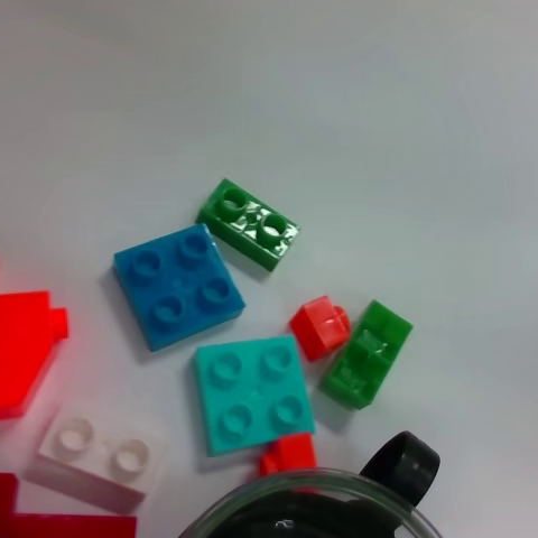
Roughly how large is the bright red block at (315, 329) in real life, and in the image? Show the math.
True size ≈ 1.7 cm
Edges: (298, 339), (345, 313)
Size in pixels = √((345 - 298)² + (339 - 313)²) = 54 px
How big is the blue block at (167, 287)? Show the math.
True size ≈ 3.1 cm
Edges: (130, 304), (224, 264)
Size in pixels = √((224 - 130)² + (304 - 264)²) = 102 px
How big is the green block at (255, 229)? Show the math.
True size ≈ 3.0 cm
Edges: (208, 198), (286, 250)
Size in pixels = √((286 - 208)² + (250 - 198)²) = 94 px
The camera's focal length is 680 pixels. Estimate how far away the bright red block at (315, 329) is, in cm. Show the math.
Distance = focal length × true size / size in pixels = 680 × 1.7 / 54 = 21.4 cm
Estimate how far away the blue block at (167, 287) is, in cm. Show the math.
Distance = focal length × true size / size in pixels = 680 × 3.1 / 102 = 20.7 cm
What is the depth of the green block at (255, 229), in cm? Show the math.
Distance = focal length × true size / size in pixels = 680 × 3.0 / 94 = 21.7 cm
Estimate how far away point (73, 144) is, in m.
0.226
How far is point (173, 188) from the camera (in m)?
0.229
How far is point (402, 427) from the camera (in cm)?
21.7
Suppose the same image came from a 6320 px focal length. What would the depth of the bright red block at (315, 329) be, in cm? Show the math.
Distance = focal length × true size / size in pixels = 6320 × 1.7 / 54 = 199.0 cm
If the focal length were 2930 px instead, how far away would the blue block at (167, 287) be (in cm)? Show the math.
Distance = focal length × true size / size in pixels = 2930 × 3.1 / 102 = 89.0 cm
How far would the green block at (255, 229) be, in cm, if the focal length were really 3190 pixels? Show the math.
Distance = focal length × true size / size in pixels = 3190 × 3.0 / 94 = 101.8 cm
